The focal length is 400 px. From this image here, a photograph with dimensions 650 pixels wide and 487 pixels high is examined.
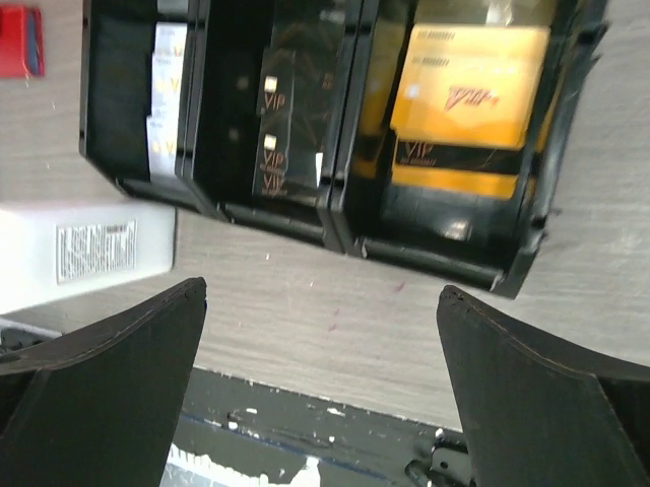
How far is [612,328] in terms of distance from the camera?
0.853ft

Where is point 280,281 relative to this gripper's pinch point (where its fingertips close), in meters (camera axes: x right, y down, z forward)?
(-0.039, 0.017, 0.214)

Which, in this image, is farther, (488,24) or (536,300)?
(536,300)

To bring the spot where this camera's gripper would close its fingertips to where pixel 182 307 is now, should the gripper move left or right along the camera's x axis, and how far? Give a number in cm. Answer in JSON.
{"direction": "left", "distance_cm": 4.3}

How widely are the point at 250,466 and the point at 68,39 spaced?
19.78 inches

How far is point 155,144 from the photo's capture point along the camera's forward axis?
380 mm

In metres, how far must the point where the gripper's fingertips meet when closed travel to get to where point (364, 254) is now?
0.14

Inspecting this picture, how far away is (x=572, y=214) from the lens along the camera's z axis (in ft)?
0.85

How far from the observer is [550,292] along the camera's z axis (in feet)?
0.89

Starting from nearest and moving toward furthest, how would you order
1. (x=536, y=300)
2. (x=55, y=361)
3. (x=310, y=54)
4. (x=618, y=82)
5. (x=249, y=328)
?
(x=55, y=361)
(x=618, y=82)
(x=536, y=300)
(x=310, y=54)
(x=249, y=328)

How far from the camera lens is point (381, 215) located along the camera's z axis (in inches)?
12.32

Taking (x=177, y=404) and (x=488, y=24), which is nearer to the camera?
(x=177, y=404)

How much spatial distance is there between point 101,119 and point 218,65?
131 mm

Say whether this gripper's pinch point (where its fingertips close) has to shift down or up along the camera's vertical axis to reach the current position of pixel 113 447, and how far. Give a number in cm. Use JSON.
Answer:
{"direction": "down", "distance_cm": 2.7}

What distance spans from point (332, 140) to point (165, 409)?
0.581 ft

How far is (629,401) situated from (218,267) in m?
0.37

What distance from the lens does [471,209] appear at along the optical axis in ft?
0.94

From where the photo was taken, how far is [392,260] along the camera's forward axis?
0.28 metres

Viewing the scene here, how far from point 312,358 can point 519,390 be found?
290mm

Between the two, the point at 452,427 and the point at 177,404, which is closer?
the point at 177,404

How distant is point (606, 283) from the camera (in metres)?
0.26

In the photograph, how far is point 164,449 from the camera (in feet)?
0.37

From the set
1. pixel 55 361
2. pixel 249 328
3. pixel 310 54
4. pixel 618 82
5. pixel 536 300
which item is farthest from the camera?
pixel 249 328

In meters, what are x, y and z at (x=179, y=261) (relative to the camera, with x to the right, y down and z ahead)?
(-0.153, 0.019, 0.412)

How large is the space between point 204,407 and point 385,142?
33.4cm

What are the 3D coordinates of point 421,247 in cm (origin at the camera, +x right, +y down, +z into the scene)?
(6.4, 0.3, 26.9)

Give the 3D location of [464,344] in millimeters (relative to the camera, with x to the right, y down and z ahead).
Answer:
(42, 31, 120)
